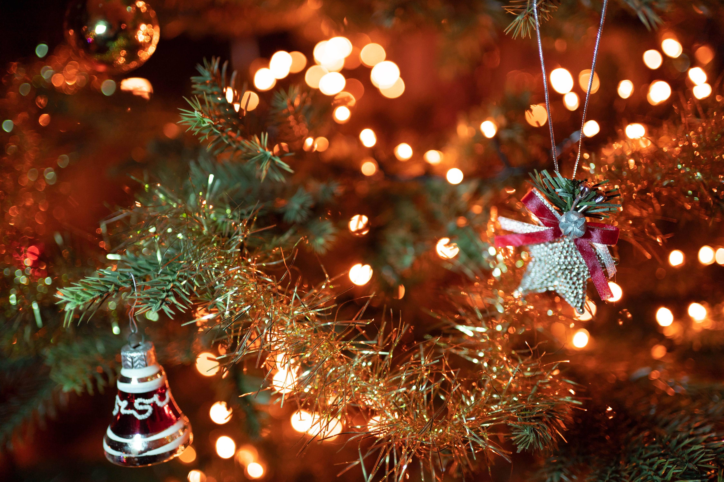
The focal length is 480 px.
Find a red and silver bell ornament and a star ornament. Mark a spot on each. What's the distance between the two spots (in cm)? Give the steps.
Red and silver bell ornament: at (145, 413), depth ≈ 26.5 cm
Star ornament: at (562, 250), depth ≈ 24.6 cm
Difference in the image plane ≈ 24.1 cm
Depth difference = 26.5 - 24.6 = 1.9 cm
Total distance = √(difference in the image plane² + depth difference²) = √(24.1² + 1.9²) = 24.2 cm
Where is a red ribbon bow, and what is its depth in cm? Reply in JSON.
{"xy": [556, 233], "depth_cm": 24.9}
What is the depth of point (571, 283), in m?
0.247
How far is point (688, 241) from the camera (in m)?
0.357
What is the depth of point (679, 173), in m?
0.262
